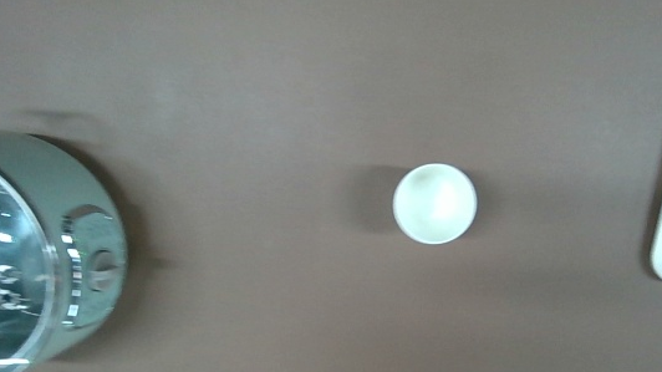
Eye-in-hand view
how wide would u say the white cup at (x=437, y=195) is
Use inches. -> 3.1
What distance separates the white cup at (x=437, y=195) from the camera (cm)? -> 46.3
